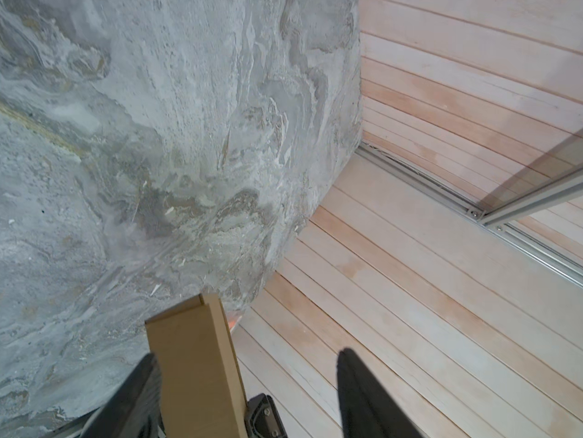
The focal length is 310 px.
(1) How far is the cardboard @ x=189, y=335 in front of your fingers, counting only the gripper's forward direction?
Solution: 10.0 centimetres in the pointing direction.
(2) In which direction and by how much should the end effector translate sideways to align with the cardboard?
Solution: Something like 4.6 centimetres left.
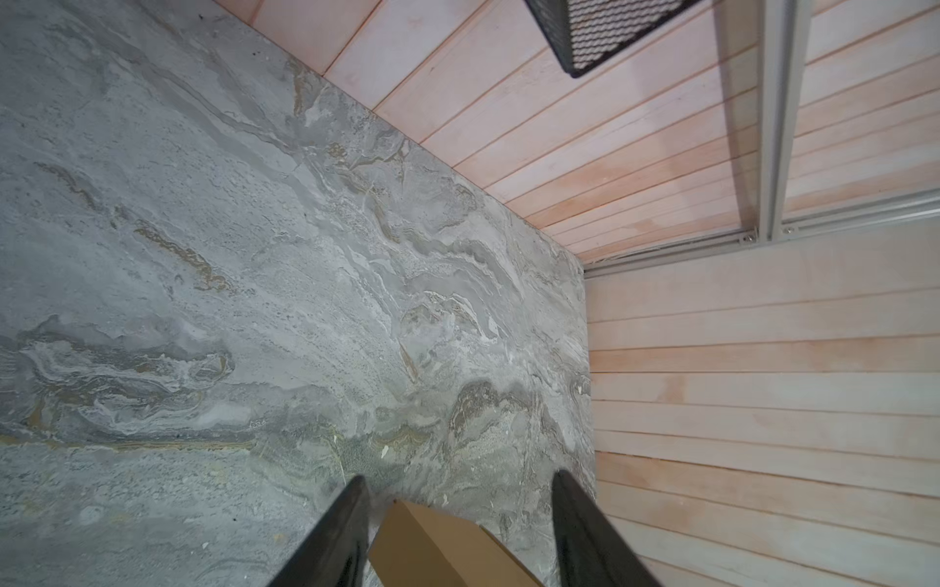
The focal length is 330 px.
(3) How far is the cardboard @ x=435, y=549 in front of your fingers, counting only the gripper's forward direction?
Solution: 8.9 centimetres in the pointing direction.
(4) In which direction and by how much should the end effector translate sideways to align with the cardboard?
Solution: Something like 2.1 centimetres left.
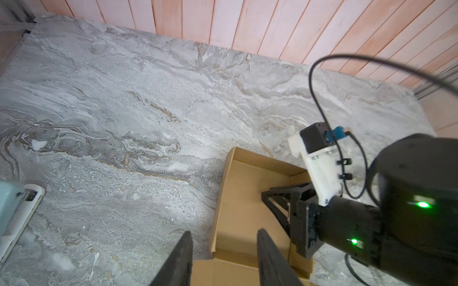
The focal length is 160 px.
(5) How far is the box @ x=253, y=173 in front of your fingers, counting only the gripper's forward direction?
Solution: 20.1 centimetres in the pointing direction.
(6) In which direction and by how much should the end effector translate sideways to align with the box?
Solution: Something like 5.7 centimetres right.
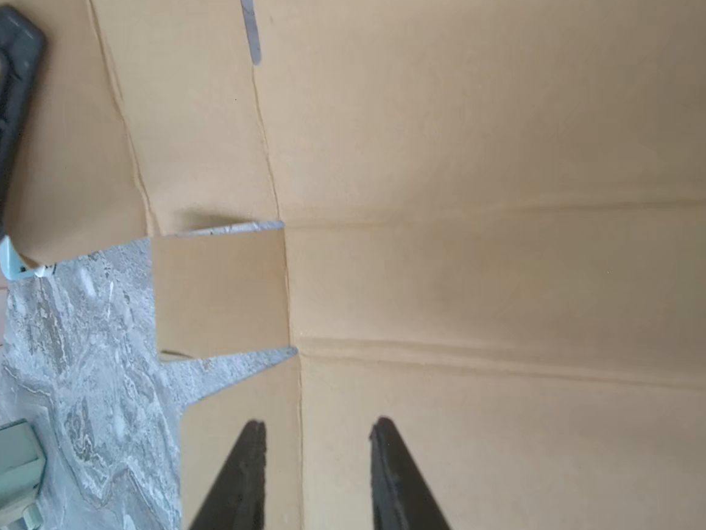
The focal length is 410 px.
(7) How far is the cardboard @ x=566, y=59 in front of your fingers, counting only the gripper's forward direction?
Solution: 5.9 centimetres in the pointing direction.
(8) In which direction and by how much should the end effector translate sideways to align with the cardboard @ x=566, y=59?
Solution: Something like 6.8 centimetres right.
